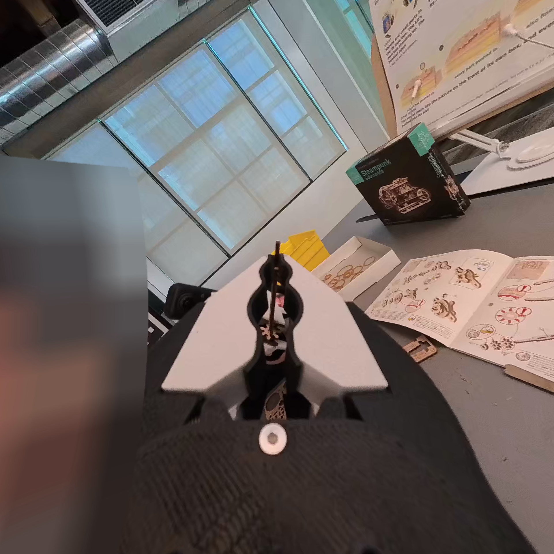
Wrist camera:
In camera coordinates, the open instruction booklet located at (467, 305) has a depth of 268 mm.
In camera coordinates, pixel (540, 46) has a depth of 263 mm.
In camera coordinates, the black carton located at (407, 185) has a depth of 438 mm.
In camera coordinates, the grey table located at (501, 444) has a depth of 174 mm.
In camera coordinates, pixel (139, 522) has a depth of 40 mm.
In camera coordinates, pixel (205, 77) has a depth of 2753 mm.
